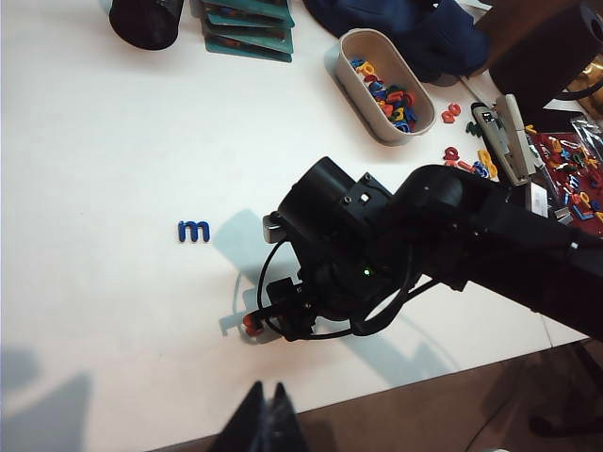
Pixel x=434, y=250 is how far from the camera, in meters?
0.262 m
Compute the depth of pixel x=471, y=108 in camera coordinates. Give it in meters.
0.799 m
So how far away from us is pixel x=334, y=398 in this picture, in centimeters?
48.3 cm
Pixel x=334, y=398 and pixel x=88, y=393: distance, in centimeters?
25.1 cm
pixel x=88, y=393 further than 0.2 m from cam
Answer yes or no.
yes
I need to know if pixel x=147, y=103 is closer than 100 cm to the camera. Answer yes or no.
yes
